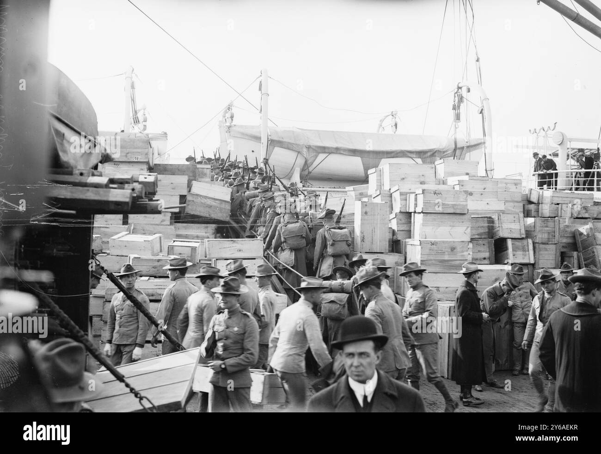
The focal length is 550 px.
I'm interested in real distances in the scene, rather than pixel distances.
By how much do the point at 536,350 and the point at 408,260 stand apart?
2.99 metres

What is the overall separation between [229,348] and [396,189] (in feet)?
17.3

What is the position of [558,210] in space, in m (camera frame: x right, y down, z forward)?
(4.65, -0.30, 9.87)

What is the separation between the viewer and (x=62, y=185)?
3.88 m

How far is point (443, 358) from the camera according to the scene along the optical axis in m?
7.84

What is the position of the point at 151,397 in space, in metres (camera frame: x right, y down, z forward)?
(-1.06, 1.21, 3.89)

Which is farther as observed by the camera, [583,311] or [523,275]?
[523,275]

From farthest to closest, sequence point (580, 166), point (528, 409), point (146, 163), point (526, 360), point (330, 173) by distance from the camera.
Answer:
1. point (330, 173)
2. point (580, 166)
3. point (146, 163)
4. point (526, 360)
5. point (528, 409)

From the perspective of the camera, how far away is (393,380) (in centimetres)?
329

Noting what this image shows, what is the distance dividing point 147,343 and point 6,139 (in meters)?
4.06

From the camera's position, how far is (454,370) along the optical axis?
7.07 meters

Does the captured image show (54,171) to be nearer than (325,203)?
Yes

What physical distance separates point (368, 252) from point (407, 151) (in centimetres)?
1310

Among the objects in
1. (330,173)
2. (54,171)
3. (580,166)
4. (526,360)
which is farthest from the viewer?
(330,173)

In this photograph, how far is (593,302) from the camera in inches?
186

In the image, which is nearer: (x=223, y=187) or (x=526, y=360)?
(x=526, y=360)

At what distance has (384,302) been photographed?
5617 mm

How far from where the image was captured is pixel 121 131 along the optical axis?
1186 centimetres

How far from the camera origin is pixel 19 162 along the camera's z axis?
4.05m

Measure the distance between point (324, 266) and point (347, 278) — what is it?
1239 millimetres

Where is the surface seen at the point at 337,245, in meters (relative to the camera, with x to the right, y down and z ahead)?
(0.60, 0.29, 8.77)

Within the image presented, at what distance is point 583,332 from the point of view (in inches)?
180
